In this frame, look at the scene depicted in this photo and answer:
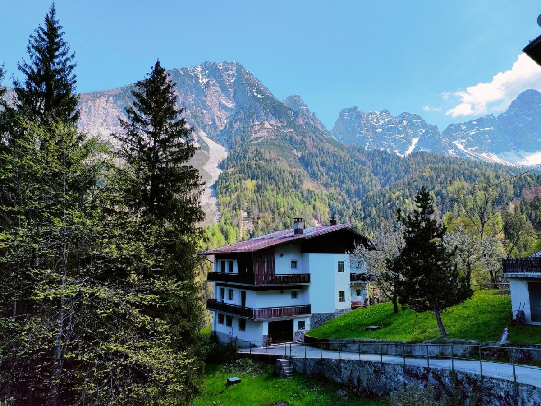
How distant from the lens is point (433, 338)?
72.5ft

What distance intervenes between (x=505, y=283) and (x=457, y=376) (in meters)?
24.0

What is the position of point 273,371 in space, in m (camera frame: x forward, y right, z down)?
(26.78, 0.27, 13.40)

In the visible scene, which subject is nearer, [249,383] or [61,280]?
[61,280]

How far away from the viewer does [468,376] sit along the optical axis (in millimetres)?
13984

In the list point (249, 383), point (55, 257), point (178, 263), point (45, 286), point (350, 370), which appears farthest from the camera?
point (249, 383)

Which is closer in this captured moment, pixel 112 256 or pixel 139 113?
pixel 112 256

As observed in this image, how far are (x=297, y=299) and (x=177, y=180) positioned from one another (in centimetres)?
2280

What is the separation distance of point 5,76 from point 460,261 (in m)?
42.0

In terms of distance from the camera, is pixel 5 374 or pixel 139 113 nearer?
pixel 5 374

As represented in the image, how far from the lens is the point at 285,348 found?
2936 cm

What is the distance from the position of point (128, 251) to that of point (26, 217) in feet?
16.9

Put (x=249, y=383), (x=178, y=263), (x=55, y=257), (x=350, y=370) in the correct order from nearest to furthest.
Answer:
(x=55, y=257), (x=178, y=263), (x=350, y=370), (x=249, y=383)

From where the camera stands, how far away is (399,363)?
18.1 m

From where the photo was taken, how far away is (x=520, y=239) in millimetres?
59000

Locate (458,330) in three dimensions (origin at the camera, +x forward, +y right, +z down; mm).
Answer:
(22734, 12715, 8624)

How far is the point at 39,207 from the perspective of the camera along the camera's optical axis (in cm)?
1295

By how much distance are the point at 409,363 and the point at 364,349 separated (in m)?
7.81

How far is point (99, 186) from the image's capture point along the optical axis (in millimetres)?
14375

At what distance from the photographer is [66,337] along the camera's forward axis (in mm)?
12430

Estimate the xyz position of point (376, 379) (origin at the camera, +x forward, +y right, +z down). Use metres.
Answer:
(18.95, 5.99, 9.94)

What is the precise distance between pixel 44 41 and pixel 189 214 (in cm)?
1157

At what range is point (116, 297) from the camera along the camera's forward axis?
12.6 metres
